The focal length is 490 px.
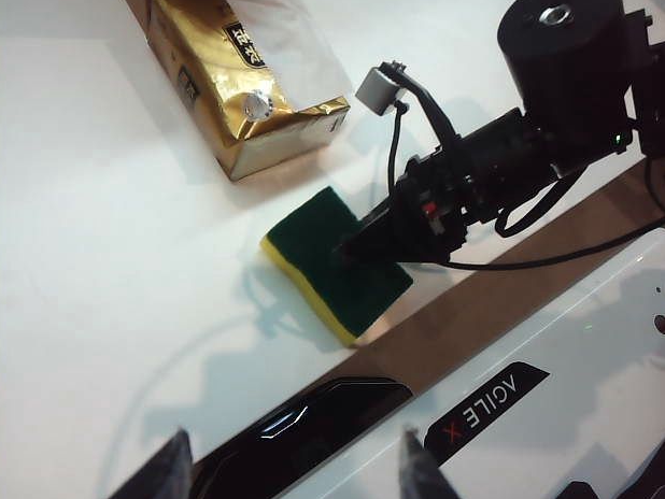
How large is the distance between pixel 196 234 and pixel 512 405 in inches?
11.44

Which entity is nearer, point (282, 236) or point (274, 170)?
point (282, 236)

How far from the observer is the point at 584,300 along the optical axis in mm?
469

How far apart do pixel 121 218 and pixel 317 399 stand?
0.19 meters

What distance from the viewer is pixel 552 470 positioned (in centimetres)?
39.5

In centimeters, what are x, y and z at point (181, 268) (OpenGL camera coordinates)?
(-10.9, -1.4, -35.6)

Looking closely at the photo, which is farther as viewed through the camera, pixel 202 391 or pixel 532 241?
pixel 532 241

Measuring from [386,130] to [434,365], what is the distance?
217mm

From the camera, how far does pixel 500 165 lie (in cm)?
30.1

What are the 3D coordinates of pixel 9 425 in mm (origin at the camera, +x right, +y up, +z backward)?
(-193, -105, -295)

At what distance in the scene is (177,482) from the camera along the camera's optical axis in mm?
88

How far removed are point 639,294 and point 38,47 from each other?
22.93 inches

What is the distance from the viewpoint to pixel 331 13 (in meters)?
0.48

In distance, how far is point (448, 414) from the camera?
0.38 m

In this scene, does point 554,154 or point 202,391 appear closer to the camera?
point 554,154

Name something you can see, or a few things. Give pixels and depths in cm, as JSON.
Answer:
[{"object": "tissue pack", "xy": [249, 91], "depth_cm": 35.0}, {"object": "sponge", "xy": [334, 269], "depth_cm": 36.4}]

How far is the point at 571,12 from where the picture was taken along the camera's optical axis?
0.25 meters

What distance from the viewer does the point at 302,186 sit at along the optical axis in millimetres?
409
